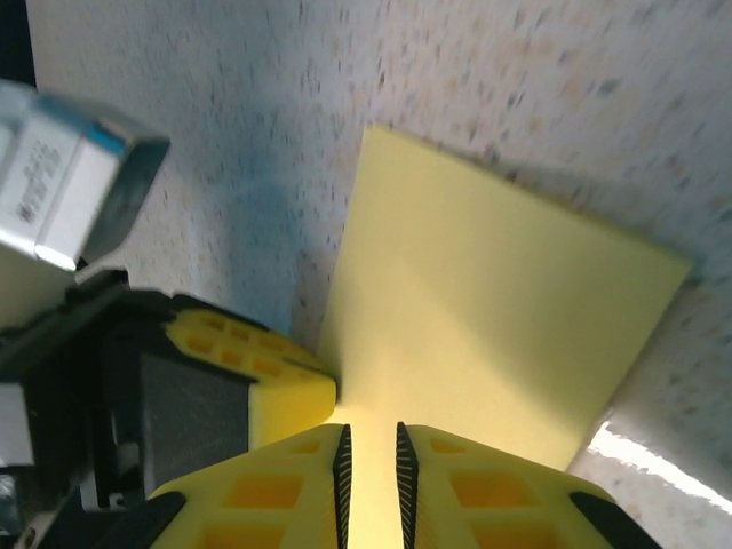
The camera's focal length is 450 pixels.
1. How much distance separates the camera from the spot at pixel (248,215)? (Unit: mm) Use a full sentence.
Along the camera's viewing axis, the spot at pixel (248,215) is 201 millimetres out.
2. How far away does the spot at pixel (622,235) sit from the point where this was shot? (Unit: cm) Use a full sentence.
The spot at pixel (622,235) has a depth from the camera of 9.1 centimetres.
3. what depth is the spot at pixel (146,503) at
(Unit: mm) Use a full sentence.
The spot at pixel (146,503) is at a depth of 60 millimetres.
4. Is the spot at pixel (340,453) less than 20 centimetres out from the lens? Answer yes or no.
Yes.
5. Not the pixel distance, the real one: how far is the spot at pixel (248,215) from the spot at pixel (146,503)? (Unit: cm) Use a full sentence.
Measured in 3D, the distance from the spot at pixel (248,215) to the spot at pixel (146,503) is 15.5 centimetres.
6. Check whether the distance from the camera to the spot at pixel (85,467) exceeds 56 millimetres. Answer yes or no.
Yes.
